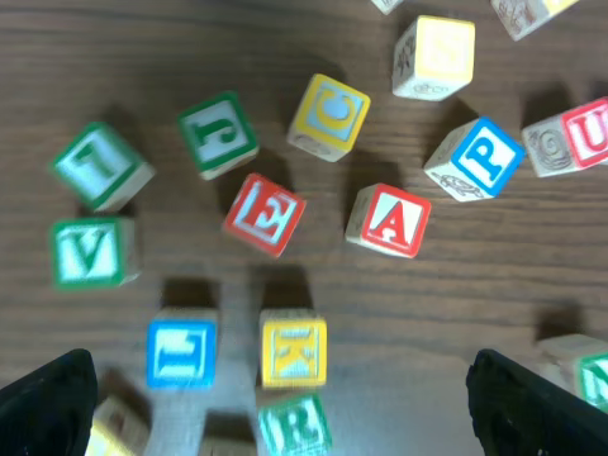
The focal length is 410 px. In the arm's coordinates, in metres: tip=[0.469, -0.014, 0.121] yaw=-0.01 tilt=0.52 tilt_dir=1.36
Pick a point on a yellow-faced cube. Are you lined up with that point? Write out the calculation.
Yellow-faced cube: pixel (294, 333)
Spot straight below the gripper: (249, 303)
Gap right in the image ≈ 0.019 m
Gap up in the image ≈ -0.010 m
Image right, in the arm's axes = (cos(yaw), sin(yaw)) = (cos(-0.01), sin(-0.01)) = (1.000, -0.010)
Image up, in the arm's axes = (-sin(yaw), cos(yaw)) = (0.010, 1.000)
Move = gap right × image right + gap up × image up = 0.019 × (1.000, -0.010) + (-0.010) × (0.010, 1.000) = (0.019, -0.010) m
Target = tip + move = (0.469, -0.014) + (0.019, -0.010) = (0.488, -0.024) m
Length of the move = √(0.019² + (-0.010)²) = 0.021 m
Lined up (within 0.02 m)? 0.021 ≥ 0.02, so no
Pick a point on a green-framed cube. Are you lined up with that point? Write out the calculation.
Green-framed cube: pixel (215, 127)
Spot straight below the gripper: (249, 303)
Gap right in the image ≈ -0.018 m
Gap up in the image ≈ 0.085 m
Image right, in the arm's axes = (cos(yaw), sin(yaw)) = (cos(-0.01), sin(-0.01)) = (1.000, -0.010)
Image up, in the arm's axes = (-sin(yaw), cos(yaw)) = (0.010, 1.000)
Move = gap right × image right + gap up × image up = -0.018 × (1.000, -0.010) + 0.085 × (0.010, 1.000) = (-0.017, 0.085) m
Target = tip + move = (0.469, -0.014) + (-0.017, 0.085) = (0.452, 0.071) m
Length of the move = √((-0.017)² + 0.085²) = 0.087 m
Lined up (within 0.02 m)? 0.087 ≥ 0.02, so no
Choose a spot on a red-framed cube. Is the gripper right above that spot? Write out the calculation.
Red-framed cube: pixel (266, 213)
Spot straight below the gripper: (249, 303)
Gap right in the image ≈ 0.006 m
Gap up in the image ≈ 0.046 m
Image right, in the arm's axes = (cos(yaw), sin(yaw)) = (cos(-0.01), sin(-0.01)) = (1.000, -0.010)
Image up, in the arm's axes = (-sin(yaw), cos(yaw)) = (0.010, 1.000)
Move = gap right × image right + gap up × image up = 0.006 × (1.000, -0.010) + 0.046 × (0.010, 1.000) = (0.006, 0.046) m
Target = tip + move = (0.469, -0.014) + (0.006, 0.046) = (0.475, 0.032) m
Length of the move = √(0.006² + 0.046²) = 0.046 m
Lined up (within 0.02 m)? 0.046 ≥ 0.02, so no
